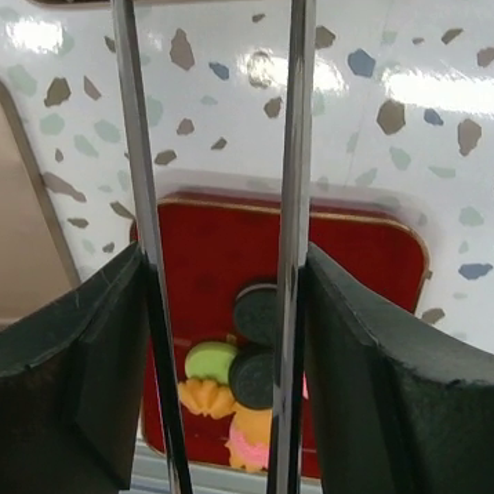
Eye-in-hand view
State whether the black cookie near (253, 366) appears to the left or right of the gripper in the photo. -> Right.
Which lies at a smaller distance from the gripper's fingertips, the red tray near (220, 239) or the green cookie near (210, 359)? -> The red tray.
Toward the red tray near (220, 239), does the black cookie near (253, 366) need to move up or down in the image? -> Up.
